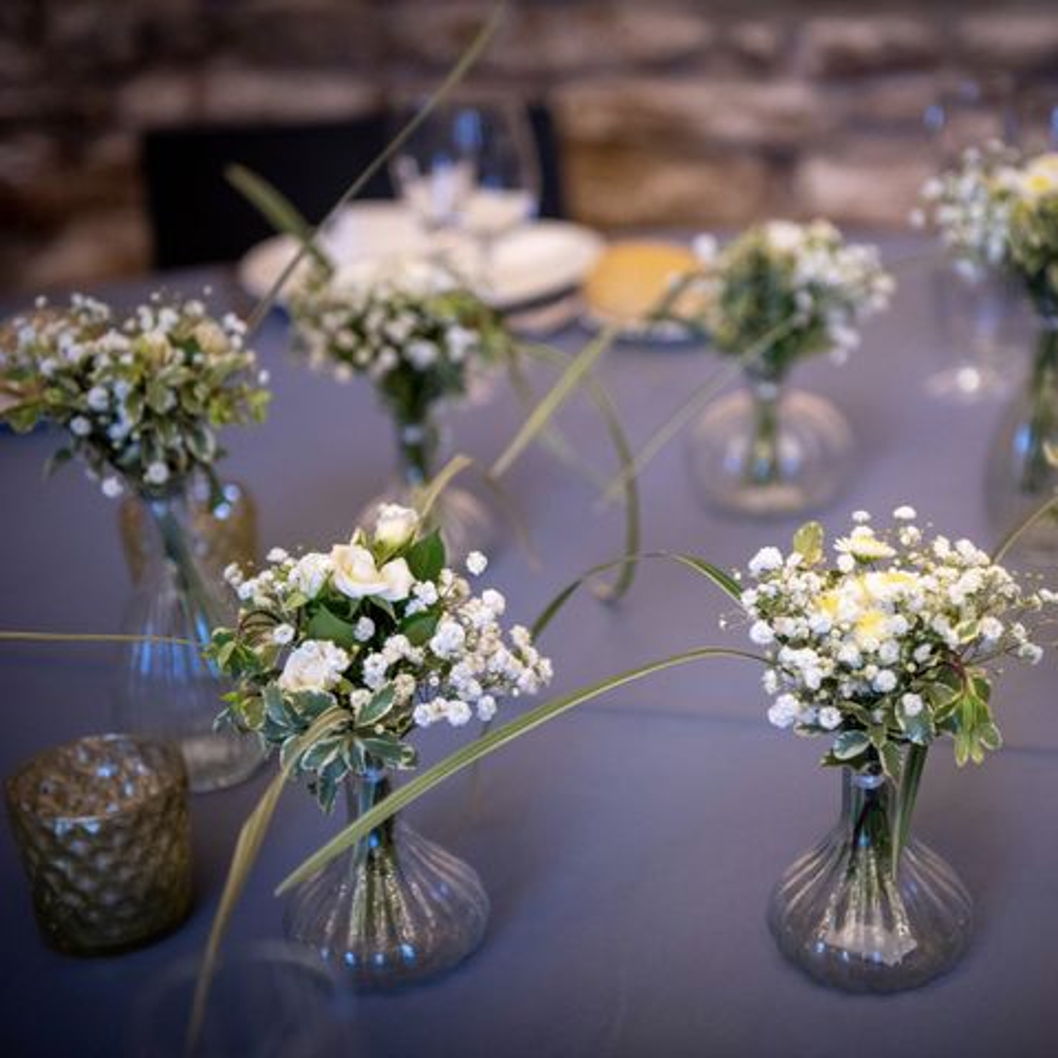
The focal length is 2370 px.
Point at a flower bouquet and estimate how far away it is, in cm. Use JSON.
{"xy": [362, 721], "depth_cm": 90.1}
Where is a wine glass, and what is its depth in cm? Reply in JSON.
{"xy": [953, 276], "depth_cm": 165.5}
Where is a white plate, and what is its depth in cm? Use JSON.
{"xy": [402, 241], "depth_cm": 173.3}
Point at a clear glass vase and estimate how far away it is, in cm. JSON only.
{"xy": [177, 651], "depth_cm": 109.3}
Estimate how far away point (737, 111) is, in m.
2.309
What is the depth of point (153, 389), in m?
1.038
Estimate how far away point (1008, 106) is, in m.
1.457
